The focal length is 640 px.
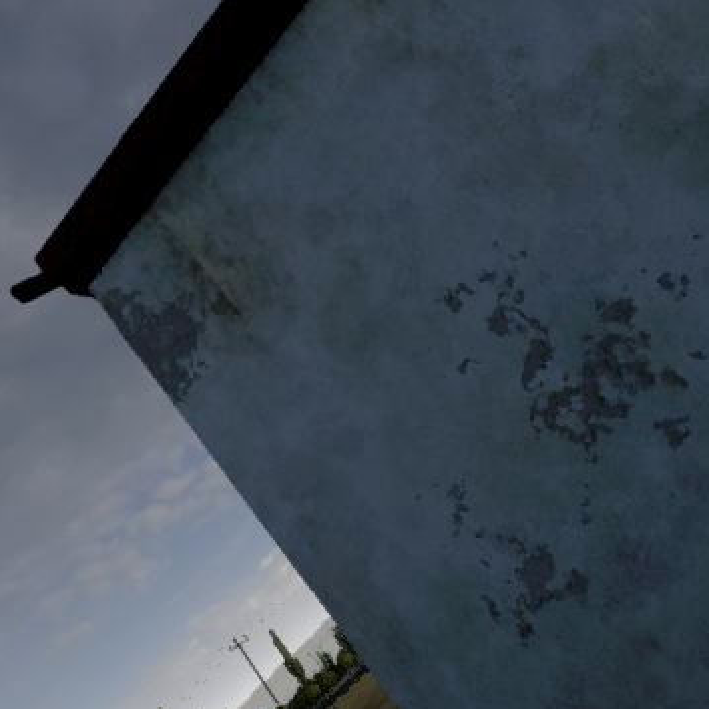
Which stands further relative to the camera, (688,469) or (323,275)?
(323,275)

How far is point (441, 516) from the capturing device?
2234mm

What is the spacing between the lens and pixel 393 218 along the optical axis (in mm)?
2335

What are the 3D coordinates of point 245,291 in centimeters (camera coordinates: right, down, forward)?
(-43, -26, 259)

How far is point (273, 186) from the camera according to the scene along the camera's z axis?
2.55 m

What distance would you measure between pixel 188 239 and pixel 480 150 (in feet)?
4.19

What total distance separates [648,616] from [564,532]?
34 centimetres

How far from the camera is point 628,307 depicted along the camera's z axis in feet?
6.54

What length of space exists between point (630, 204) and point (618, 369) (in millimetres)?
530

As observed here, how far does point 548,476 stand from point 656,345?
0.54 m

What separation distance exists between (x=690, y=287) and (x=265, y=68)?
1.81 meters

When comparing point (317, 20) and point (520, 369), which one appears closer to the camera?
point (520, 369)

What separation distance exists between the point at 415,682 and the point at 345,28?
7.96 ft

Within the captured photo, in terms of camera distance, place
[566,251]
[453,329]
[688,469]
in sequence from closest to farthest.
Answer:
[688,469] < [566,251] < [453,329]

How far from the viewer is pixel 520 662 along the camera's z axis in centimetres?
211

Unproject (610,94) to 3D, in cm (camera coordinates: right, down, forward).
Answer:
(83, -85, 203)

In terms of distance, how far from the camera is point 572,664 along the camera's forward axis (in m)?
2.04

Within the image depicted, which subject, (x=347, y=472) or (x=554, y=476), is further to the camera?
(x=347, y=472)

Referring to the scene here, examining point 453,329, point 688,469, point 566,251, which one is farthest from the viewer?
point 453,329

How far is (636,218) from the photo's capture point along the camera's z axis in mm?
1987

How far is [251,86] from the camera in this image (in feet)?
8.54

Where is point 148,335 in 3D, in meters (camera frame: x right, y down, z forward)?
(-0.89, -0.09, 2.80)

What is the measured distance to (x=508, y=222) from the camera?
2.16m
